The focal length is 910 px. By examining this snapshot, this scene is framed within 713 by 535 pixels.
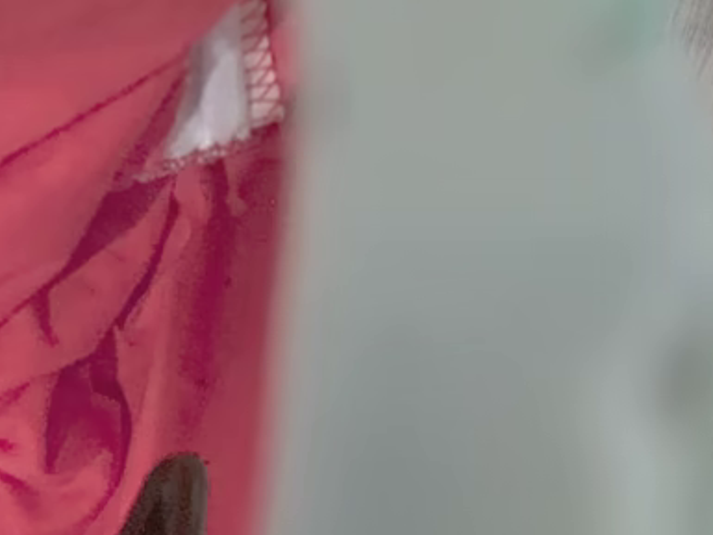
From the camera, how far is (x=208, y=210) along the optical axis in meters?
0.158

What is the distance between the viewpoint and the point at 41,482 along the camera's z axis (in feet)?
0.516

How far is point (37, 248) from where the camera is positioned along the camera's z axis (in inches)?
5.17

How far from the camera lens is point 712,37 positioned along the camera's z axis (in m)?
0.386

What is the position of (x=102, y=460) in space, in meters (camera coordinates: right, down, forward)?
(-0.047, 0.036, 0.163)

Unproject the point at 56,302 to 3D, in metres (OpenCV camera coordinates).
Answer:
(-0.052, 0.006, 0.151)

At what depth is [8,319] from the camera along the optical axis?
147 millimetres

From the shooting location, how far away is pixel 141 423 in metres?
0.161

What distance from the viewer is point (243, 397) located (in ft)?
0.540

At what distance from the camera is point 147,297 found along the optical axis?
0.160 meters

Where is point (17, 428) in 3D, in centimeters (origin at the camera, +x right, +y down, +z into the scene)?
(-6.0, 2.8, 15.4)

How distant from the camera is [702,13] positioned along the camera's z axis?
370 mm
